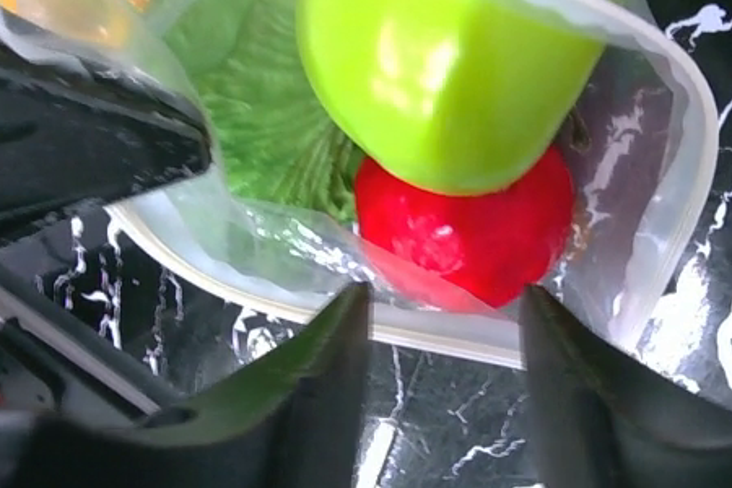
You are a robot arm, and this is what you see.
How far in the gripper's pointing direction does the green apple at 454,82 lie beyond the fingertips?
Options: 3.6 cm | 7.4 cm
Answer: 3.6 cm
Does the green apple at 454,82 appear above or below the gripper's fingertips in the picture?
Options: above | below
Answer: above
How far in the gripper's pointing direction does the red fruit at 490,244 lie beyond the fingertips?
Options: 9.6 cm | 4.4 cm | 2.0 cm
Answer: 4.4 cm
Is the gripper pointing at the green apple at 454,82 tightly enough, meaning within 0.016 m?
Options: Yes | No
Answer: No
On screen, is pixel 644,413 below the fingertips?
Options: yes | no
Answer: yes
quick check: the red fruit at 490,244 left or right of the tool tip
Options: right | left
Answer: right
